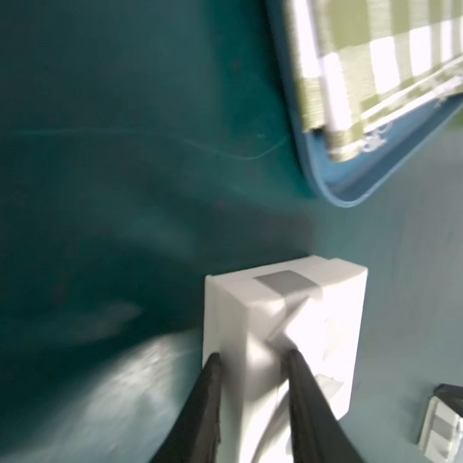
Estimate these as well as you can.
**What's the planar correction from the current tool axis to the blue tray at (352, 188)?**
2.2 in to the right, 1.5 in up

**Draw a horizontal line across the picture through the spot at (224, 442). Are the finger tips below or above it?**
Above

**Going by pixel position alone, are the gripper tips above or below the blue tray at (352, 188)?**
Below

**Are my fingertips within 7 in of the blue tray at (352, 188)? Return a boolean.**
True

